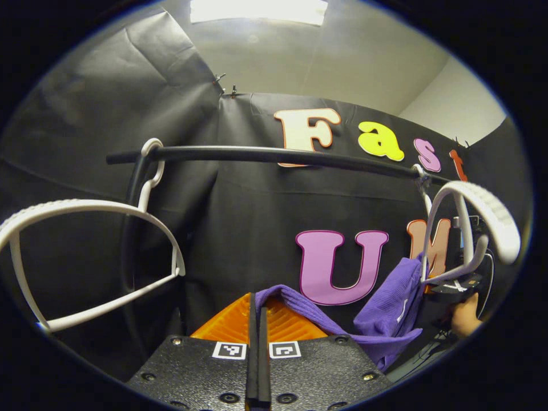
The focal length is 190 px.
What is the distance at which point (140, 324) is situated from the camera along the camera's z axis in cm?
23.6

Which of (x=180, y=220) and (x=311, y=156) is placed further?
(x=180, y=220)

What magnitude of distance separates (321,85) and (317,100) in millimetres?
1027

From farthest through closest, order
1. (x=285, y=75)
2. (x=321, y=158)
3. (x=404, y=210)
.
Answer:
1. (x=285, y=75)
2. (x=404, y=210)
3. (x=321, y=158)

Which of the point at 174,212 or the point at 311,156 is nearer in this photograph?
the point at 311,156

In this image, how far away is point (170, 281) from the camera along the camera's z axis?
1.204 ft

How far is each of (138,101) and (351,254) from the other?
2.299 ft

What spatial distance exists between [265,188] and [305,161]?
38.0cm

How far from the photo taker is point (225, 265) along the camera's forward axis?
0.449m

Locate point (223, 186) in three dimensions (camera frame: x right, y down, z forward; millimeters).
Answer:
(-149, -65, 524)

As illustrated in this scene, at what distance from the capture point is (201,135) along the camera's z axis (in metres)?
0.491

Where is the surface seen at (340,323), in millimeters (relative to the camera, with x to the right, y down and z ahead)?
(215, 406, 423)

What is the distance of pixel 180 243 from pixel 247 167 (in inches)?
12.94

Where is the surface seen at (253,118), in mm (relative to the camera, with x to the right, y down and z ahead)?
(-76, -408, 671)

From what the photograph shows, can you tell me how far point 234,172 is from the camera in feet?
1.805

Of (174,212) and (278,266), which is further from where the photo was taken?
(278,266)

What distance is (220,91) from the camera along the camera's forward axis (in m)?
0.669

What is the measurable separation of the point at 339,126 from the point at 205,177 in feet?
1.865

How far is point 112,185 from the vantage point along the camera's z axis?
204 millimetres

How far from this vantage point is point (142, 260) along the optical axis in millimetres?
286

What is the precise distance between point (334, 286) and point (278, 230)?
0.836 feet

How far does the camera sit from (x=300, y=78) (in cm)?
133.1

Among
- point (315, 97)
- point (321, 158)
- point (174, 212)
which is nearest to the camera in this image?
point (321, 158)
